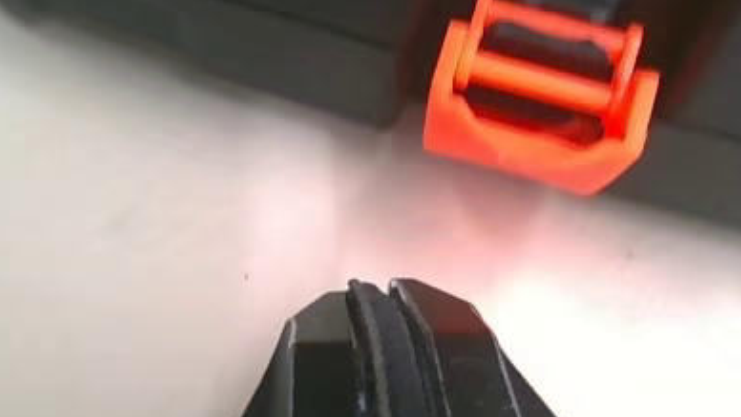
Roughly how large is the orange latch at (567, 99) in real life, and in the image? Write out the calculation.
True size: about 2.6 cm
Opposite edges: (438, 66), (649, 120)
Size in pixels = sqrt((649 - 438)^2 + (120 - 66)^2) = 218 px
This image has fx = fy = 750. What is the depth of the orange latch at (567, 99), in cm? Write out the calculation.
Depth = focal length * true size / size in pixels = 750 * 2.6 / 218 = 8.9 cm
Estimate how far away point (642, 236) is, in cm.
11.7
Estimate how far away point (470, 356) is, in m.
0.071
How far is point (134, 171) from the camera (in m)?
0.120
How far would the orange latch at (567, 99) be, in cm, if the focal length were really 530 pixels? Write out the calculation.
Depth = focal length * true size / size in pixels = 530 * 2.6 / 218 = 6.3 cm
